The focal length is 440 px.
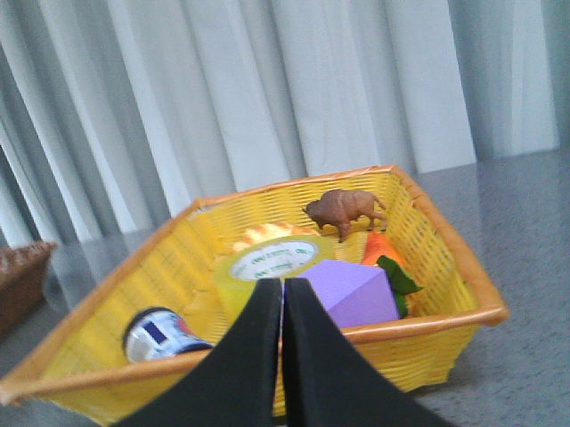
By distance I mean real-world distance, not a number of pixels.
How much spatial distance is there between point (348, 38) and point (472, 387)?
1.831 feet

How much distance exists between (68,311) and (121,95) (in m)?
0.41

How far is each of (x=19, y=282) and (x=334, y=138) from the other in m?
0.50

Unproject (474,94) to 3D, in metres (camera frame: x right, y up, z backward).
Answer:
(0.315, 0.178, -0.724)

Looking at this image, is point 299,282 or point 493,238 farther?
point 493,238

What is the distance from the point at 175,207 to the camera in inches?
32.66

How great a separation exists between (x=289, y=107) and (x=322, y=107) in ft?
0.21

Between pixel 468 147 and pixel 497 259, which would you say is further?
pixel 468 147

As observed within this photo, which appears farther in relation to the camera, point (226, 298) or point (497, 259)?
point (497, 259)

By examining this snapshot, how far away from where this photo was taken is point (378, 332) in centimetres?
22.1

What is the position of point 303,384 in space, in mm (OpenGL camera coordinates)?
(3, -28, -67)

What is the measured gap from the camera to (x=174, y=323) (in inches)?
12.52

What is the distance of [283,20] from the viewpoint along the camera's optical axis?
69.3 cm

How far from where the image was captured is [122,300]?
371 mm

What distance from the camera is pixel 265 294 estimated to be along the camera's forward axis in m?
0.10

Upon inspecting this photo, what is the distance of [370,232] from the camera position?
48.1 centimetres

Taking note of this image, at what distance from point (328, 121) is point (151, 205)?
367 mm

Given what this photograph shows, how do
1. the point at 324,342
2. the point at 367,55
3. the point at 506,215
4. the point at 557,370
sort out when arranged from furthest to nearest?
the point at 367,55 > the point at 506,215 > the point at 557,370 > the point at 324,342

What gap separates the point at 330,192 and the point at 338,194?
0.040 ft

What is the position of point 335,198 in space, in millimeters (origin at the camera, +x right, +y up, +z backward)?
(61, 5, -504)

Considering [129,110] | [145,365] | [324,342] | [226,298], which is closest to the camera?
[324,342]

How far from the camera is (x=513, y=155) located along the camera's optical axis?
72.4 centimetres

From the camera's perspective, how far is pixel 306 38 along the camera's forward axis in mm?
694
